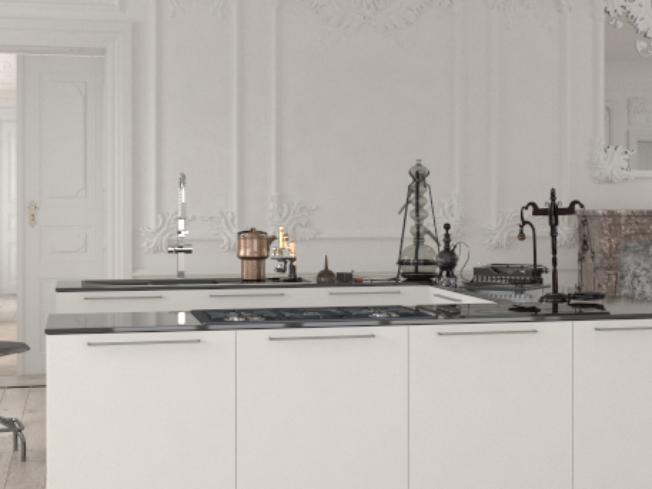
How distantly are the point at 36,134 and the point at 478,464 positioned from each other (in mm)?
5973

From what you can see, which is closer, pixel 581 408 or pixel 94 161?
pixel 581 408

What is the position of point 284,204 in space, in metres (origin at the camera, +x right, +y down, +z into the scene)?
(-0.30, -0.30, 9.43)

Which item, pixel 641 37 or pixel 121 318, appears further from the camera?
pixel 641 37

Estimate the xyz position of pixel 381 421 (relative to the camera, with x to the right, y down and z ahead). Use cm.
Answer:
(20, 63, 452)

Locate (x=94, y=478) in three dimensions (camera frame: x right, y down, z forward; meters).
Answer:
(-0.77, 0.79, 4.34)

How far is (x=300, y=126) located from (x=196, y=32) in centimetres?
103

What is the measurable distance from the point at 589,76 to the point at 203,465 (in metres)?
6.38

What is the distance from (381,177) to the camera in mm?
9594

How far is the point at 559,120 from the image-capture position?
985 centimetres

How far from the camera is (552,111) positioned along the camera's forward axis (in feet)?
32.3

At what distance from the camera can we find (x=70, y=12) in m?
9.12

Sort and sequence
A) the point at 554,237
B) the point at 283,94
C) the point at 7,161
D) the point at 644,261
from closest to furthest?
the point at 554,237
the point at 283,94
the point at 644,261
the point at 7,161

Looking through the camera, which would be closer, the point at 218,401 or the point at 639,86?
the point at 218,401

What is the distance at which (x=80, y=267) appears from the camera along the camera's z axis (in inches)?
384

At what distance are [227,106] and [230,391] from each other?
5.19 metres

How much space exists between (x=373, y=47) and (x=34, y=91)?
2564 millimetres

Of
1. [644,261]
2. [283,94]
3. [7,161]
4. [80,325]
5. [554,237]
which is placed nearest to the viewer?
[80,325]

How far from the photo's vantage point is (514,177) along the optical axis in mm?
9797

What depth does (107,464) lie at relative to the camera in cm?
435

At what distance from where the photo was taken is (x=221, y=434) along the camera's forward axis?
4418 mm

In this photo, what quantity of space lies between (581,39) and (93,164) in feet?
12.9

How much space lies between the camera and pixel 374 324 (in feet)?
14.8
